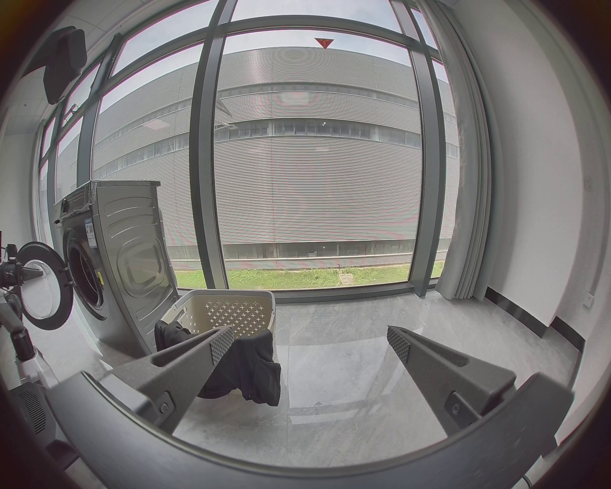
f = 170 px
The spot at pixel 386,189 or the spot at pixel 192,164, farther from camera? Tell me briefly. Farther: the spot at pixel 386,189
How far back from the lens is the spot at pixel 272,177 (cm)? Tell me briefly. Maybe 93.5 cm.
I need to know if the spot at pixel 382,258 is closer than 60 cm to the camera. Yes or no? no
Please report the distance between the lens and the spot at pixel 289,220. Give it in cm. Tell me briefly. Close to 102.0 cm.
